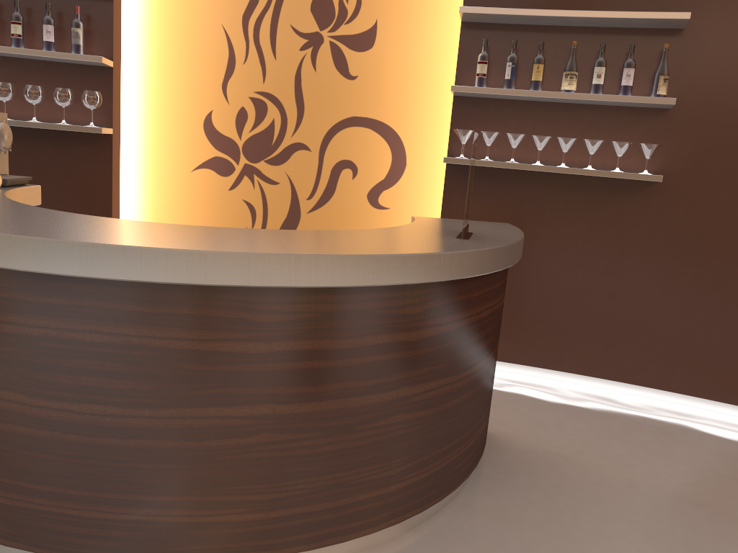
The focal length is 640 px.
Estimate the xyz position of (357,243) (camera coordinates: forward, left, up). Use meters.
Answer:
(2.14, 0.04, 0.11)

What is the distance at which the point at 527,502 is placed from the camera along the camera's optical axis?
2722mm

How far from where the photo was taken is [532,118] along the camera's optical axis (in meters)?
3.98

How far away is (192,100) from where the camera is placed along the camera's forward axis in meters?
4.89

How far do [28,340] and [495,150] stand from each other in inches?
118

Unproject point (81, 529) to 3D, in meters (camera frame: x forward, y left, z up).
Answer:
(1.96, 0.88, -0.78)

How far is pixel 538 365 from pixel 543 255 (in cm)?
73

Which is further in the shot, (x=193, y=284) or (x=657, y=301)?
(x=657, y=301)

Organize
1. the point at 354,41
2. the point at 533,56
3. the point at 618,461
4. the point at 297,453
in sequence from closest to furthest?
the point at 297,453 < the point at 618,461 < the point at 533,56 < the point at 354,41

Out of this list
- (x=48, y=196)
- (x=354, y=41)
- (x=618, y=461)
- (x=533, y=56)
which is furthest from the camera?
(x=354, y=41)

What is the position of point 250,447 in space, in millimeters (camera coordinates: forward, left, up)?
(1974, 366, -529)

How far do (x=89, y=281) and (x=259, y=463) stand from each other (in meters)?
0.75

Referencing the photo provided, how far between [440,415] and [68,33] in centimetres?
341

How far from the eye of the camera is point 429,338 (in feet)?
7.33

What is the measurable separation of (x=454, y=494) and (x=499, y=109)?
7.91 ft

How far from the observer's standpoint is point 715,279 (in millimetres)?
3778

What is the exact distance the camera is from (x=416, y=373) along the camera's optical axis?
2225 millimetres

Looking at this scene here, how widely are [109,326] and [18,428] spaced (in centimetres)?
46

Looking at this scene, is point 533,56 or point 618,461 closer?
point 618,461

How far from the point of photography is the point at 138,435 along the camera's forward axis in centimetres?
190

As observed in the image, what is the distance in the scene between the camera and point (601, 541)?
2.48 metres

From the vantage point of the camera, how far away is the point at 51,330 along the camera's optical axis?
6.08 feet

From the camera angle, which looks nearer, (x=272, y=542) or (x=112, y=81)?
(x=272, y=542)
